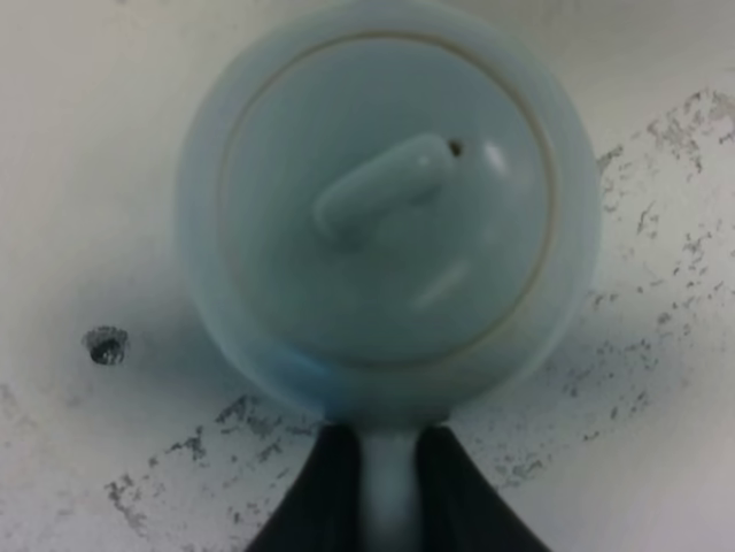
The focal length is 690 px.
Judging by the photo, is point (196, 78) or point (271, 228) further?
point (196, 78)

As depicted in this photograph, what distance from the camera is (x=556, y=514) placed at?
18.1 cm

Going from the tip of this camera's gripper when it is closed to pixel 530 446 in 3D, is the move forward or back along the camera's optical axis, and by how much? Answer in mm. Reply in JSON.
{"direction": "forward", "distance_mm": 55}

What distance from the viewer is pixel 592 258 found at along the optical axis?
170 mm

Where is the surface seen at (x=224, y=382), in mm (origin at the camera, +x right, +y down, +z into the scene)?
(-38, 26, 179)

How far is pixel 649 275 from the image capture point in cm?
17.2

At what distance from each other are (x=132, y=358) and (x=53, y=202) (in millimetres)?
43

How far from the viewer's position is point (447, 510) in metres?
0.09

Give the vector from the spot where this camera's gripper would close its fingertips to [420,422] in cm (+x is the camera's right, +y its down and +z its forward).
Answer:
(0.8, 0.3, 4.0)

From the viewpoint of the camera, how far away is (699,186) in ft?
0.55

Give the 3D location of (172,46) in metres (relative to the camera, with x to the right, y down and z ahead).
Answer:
(-0.048, -0.056, 0.169)

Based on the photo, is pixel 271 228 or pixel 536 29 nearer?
pixel 271 228

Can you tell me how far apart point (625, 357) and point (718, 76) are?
7.0 centimetres

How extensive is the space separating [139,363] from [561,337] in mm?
107

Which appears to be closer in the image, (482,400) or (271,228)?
(271,228)

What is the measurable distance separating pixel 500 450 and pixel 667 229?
0.07 m

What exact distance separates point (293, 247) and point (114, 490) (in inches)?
3.72

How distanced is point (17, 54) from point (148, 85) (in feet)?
0.11

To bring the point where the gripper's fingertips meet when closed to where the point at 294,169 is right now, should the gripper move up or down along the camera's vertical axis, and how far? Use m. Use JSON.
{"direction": "up", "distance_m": 0.052}

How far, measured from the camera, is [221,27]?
168 mm

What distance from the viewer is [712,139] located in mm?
167

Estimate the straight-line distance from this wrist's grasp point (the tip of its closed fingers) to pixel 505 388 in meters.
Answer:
0.06

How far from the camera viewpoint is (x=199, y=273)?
0.17 m

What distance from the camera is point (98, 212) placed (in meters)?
0.17

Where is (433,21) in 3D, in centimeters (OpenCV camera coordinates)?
(1.4, -6.0, 16.2)
